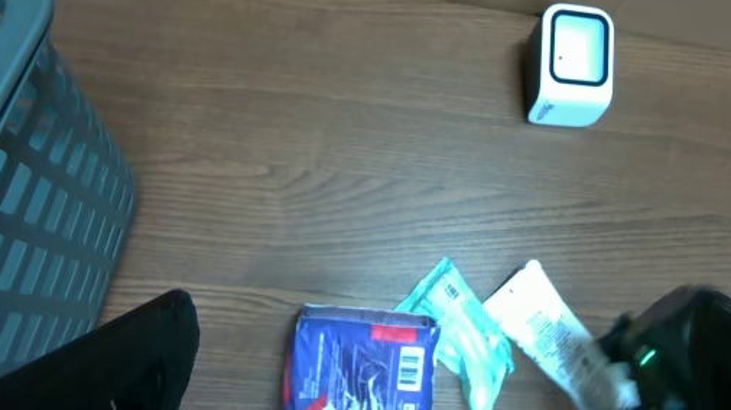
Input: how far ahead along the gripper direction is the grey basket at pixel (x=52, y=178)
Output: 0.177 metres
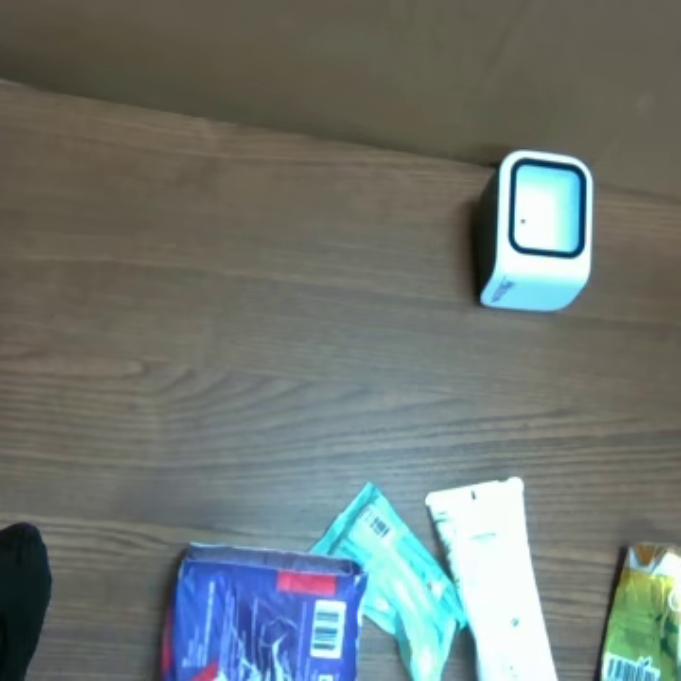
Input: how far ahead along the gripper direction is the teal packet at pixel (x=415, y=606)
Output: 0.237 metres
